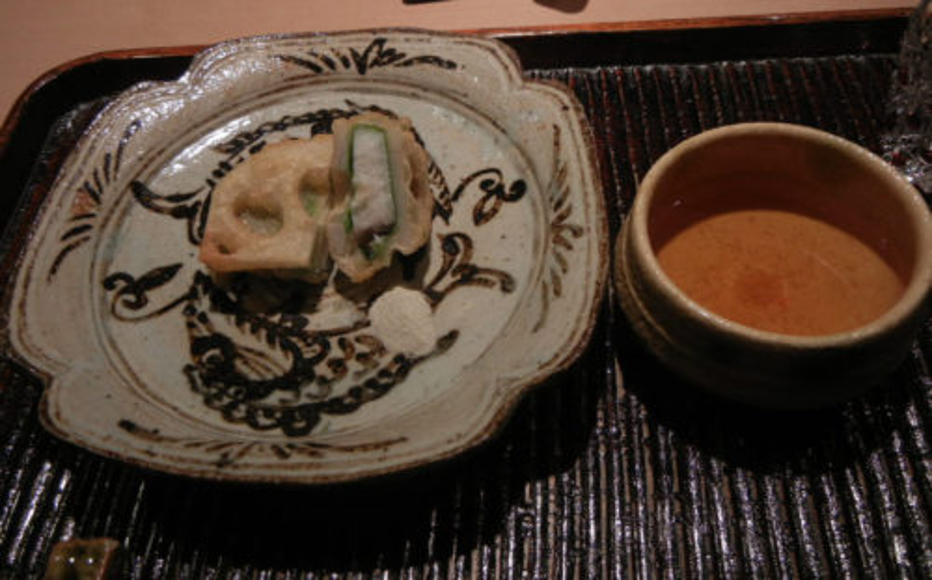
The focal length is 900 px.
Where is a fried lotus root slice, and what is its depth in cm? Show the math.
Position in the image: (377, 194)
Opposite edges: (368, 278), (381, 114)
Span in the image = √((381 − 368)² + (278 − 114)²) = 165 px
Real span ≈ 5.4 cm
Distance = focal length × real span ÷ span in the image = 900 × 5.4 ÷ 165 = 29.5 cm
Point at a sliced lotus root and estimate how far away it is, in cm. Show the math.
Position in the image: (273, 213)
Opposite edges: (232, 271), (327, 135)
Span in the image = √((327 − 232)² + (271 − 135)²) = 166 px
Real span ≈ 5.5 cm
Distance = focal length × real span ÷ span in the image = 900 × 5.5 ÷ 166 = 29.8 cm
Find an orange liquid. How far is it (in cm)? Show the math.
Position in the image: (780, 271)
Opposite edges: (655, 248), (901, 293)
Span in the image = √((901 − 655)² + (293 − 248)²) = 250 px
Real span ≈ 7.2 cm
Distance = focal length × real span ÷ span in the image = 900 × 7.2 ÷ 250 = 25.9 cm
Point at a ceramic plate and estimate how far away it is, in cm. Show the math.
Position in the image: (312, 338)
Opposite edges: (15, 344), (597, 193)
Span in the image = √((597 − 15)² + (344 − 193)²) = 601 px
Real span ≈ 18.8 cm
Distance = focal length × real span ÷ span in the image = 900 × 18.8 ÷ 601 = 28.2 cm
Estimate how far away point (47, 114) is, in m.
0.347
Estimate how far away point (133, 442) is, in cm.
24.1
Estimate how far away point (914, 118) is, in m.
0.312
